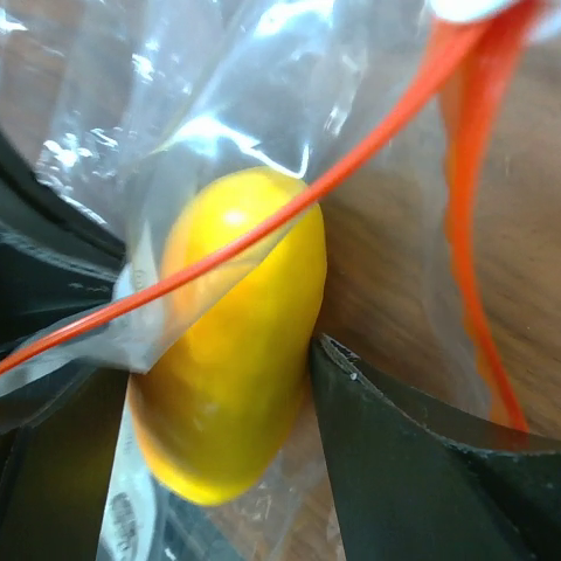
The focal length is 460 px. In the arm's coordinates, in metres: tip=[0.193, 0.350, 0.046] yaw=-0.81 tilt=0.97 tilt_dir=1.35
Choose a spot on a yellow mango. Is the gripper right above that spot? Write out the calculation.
Yellow mango: pixel (235, 317)
Going straight down, the gripper lands at: (216, 343)
Gap right in the image ≈ 0.020 m
Gap up in the image ≈ 0.013 m
Image right, in the arm's axes = (cos(yaw), sin(yaw)) = (cos(-0.81), sin(-0.81)) = (0.689, -0.724)
Image up, in the arm's axes = (-sin(yaw), cos(yaw)) = (0.724, 0.689)
Move = gap right * image right + gap up * image up = 0.020 * (0.689, -0.724) + 0.013 * (0.724, 0.689) = (0.023, -0.006) m
Goal = tip + move = (0.193, 0.350) + (0.023, -0.006) = (0.216, 0.344) m
Length of the move = sqrt(0.023^2 + (-0.006)^2) = 0.024 m
Lined up (within 0.02 m)? 0.024 >= 0.02, so no
